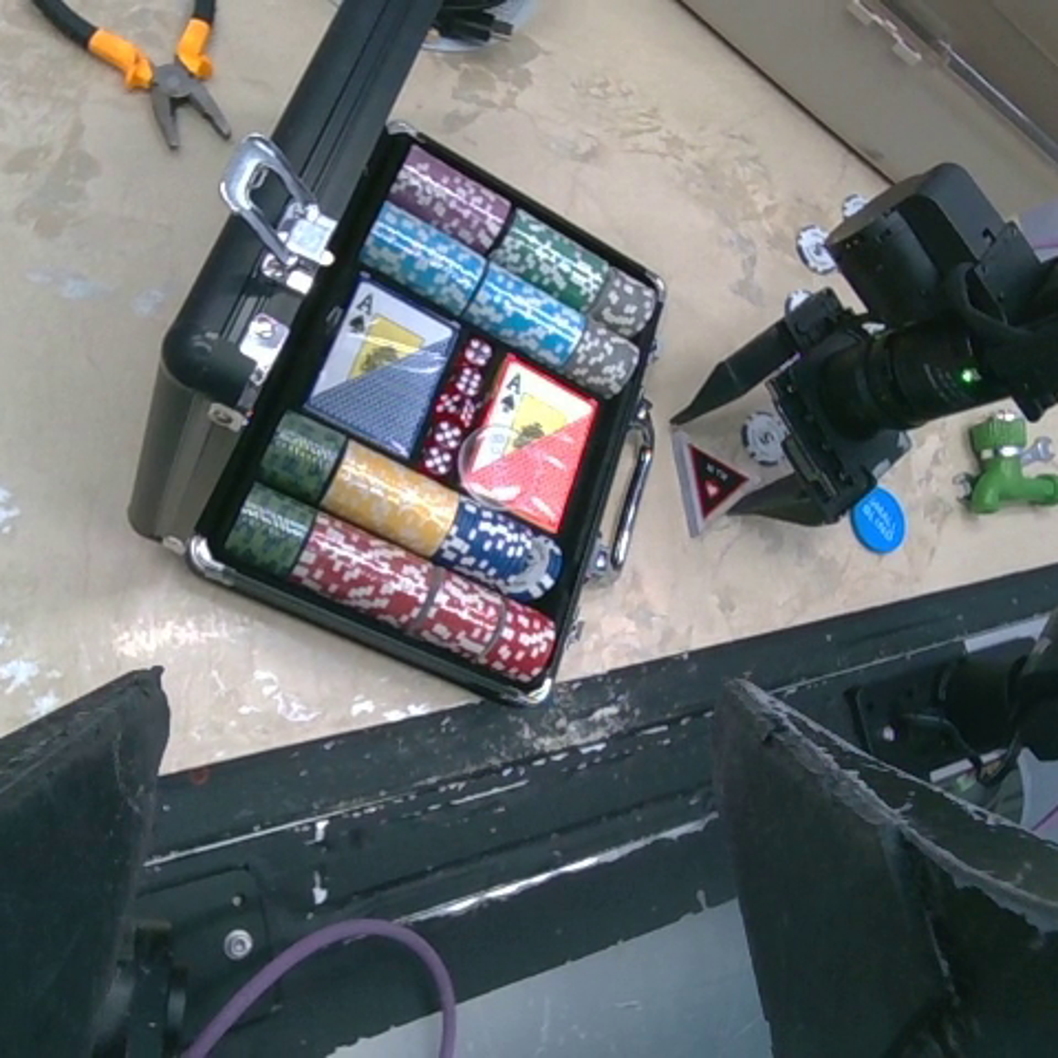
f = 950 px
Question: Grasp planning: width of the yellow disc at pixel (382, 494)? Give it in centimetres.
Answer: roughly 3.7 cm

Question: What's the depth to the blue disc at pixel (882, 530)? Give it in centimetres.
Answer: Estimated at 69.9 cm.

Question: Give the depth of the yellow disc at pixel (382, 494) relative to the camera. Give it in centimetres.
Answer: About 49.3 cm from the camera.

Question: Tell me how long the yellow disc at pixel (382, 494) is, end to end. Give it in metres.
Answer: My estimate is 0.066 m.

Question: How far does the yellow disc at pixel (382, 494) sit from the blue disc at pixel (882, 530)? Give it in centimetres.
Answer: They're about 40.4 cm apart.

